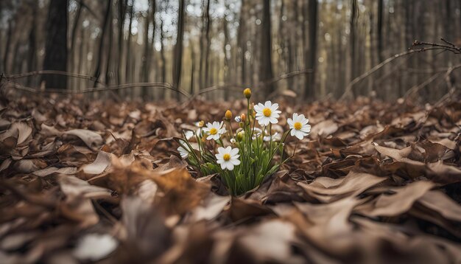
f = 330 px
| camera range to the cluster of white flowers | 44.4 centimetres |
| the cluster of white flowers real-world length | 18.1 centimetres |
